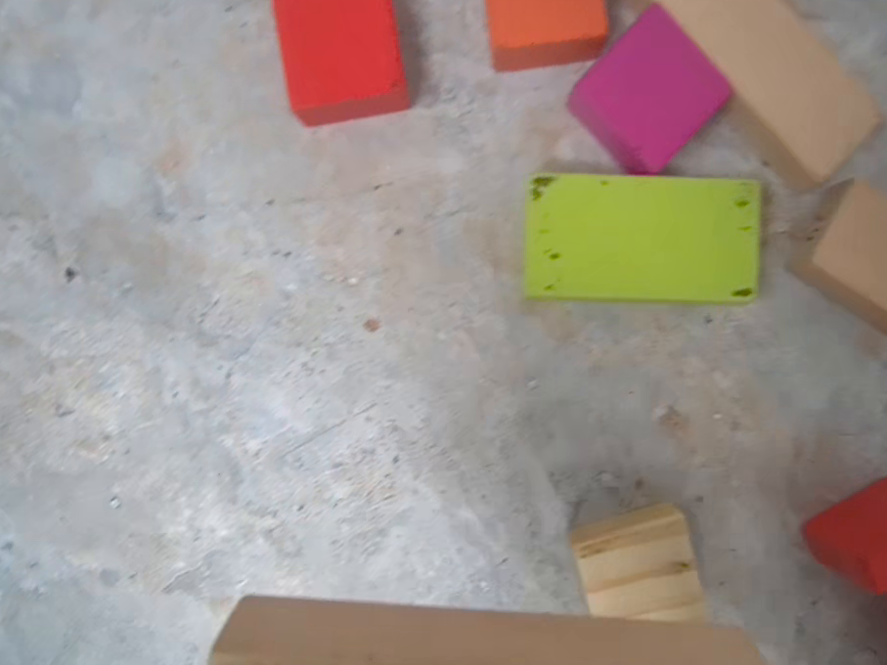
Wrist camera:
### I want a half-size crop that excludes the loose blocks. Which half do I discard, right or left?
right

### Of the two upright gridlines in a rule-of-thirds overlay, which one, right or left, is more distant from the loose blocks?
left

